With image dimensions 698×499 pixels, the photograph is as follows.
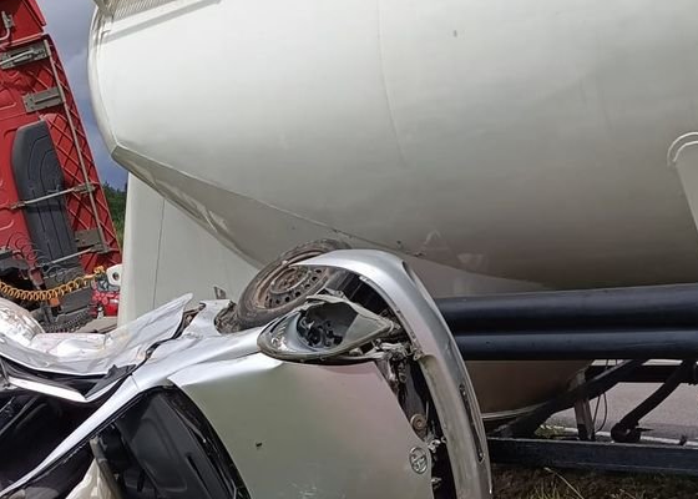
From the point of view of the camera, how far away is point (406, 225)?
164 inches

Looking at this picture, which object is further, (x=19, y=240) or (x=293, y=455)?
(x=19, y=240)

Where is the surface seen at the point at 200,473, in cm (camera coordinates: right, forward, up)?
(-45, 311, -68)

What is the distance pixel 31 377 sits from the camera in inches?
133

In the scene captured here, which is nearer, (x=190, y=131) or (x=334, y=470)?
(x=334, y=470)

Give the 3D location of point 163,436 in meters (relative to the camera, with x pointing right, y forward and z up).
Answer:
(-0.57, 3.14, -0.58)

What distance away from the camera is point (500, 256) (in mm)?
4131

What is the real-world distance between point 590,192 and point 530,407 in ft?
4.02

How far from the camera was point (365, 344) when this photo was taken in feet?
10.3

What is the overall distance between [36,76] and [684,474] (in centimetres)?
619

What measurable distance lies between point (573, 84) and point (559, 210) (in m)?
0.52

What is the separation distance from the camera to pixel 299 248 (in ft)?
12.1

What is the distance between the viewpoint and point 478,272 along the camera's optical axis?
14.0 ft

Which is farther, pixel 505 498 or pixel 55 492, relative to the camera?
pixel 505 498

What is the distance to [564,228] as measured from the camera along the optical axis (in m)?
3.89

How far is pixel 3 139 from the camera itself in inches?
308

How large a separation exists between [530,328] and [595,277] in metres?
0.48

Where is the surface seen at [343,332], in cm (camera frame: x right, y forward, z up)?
(-2, 309, -25)

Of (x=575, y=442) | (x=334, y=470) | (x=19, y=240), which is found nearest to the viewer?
(x=334, y=470)

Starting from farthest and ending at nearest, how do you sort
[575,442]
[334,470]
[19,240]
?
[19,240]
[575,442]
[334,470]

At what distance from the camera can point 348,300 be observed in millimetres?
3154

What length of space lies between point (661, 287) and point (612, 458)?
0.69 metres

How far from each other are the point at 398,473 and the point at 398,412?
6.9 inches
